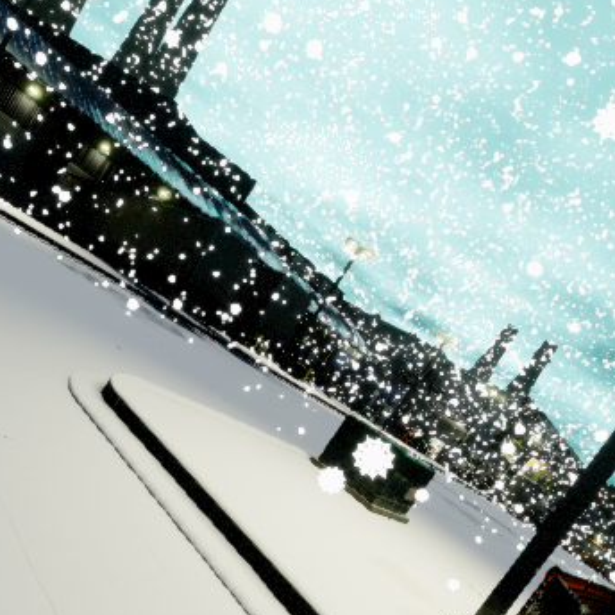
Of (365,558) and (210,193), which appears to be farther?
(210,193)

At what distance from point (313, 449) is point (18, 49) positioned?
2386 cm

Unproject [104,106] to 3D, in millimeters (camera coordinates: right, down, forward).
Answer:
(-11320, -10823, 32299)

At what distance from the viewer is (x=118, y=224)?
28559 mm

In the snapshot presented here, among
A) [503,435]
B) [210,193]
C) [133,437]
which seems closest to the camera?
[133,437]

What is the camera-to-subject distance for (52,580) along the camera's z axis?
8.78 ft

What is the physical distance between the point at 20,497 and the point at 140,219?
84.7 ft

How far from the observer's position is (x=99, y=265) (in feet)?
76.1

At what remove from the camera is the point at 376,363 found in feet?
209

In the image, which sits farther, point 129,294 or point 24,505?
point 129,294

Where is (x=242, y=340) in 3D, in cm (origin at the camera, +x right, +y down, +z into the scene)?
(-510, 267, 4300)

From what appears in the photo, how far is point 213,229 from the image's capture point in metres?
24.2

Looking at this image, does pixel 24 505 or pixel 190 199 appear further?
pixel 190 199

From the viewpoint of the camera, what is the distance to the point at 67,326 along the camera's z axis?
913 cm

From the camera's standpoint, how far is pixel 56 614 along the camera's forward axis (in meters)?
2.44

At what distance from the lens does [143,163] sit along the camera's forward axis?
102 ft

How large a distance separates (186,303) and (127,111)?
553 inches

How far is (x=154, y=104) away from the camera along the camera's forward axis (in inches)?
1450

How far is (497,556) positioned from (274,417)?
21.7 feet

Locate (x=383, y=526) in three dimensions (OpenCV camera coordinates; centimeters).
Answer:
(112, 333, 844)

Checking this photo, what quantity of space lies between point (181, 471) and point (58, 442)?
1178 mm

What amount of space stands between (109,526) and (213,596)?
2.81 feet

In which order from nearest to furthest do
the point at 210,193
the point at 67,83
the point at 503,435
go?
the point at 67,83
the point at 210,193
the point at 503,435
